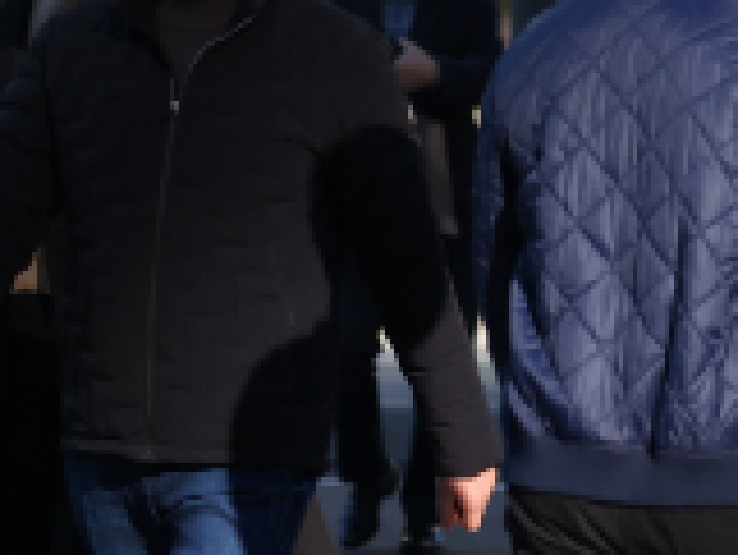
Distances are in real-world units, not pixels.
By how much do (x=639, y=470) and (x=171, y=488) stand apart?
3.34ft

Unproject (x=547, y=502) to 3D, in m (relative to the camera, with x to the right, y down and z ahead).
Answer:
(0.23, 0.29, 9.29)

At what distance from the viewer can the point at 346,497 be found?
80.6 feet

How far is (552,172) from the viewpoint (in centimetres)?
924

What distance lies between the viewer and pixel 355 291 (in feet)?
72.9

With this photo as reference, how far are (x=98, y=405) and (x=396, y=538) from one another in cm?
1288

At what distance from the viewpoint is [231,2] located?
33.0ft

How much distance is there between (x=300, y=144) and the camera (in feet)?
32.8

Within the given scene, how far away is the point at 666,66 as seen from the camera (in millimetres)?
9120

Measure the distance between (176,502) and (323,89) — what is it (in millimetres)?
615

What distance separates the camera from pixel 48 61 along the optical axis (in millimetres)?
10258

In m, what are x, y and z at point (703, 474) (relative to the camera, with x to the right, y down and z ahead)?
(0.43, 0.25, 9.10)

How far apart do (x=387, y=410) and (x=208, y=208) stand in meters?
20.1

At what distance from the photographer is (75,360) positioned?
398 inches

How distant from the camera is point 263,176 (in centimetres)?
994

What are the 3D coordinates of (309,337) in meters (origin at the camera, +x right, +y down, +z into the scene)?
(-0.08, 0.08, 10.01)
